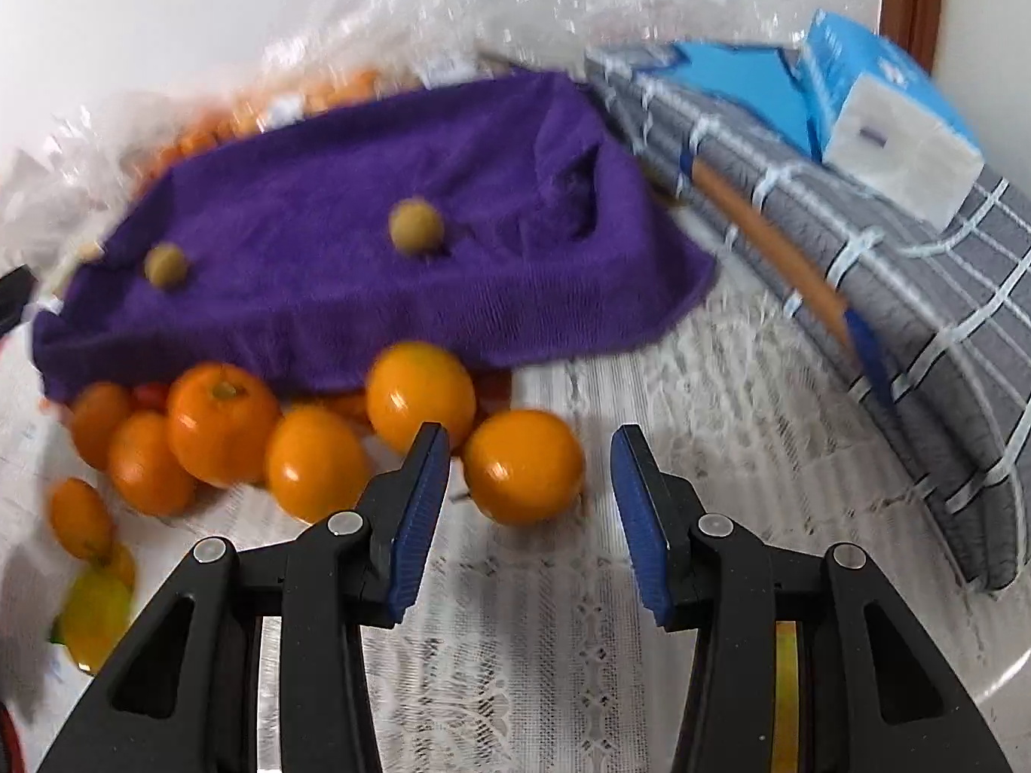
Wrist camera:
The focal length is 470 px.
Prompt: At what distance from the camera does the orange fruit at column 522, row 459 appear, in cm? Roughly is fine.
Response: 11

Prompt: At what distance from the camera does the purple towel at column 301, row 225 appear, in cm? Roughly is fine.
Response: 24

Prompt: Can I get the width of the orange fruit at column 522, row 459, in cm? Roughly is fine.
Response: 3

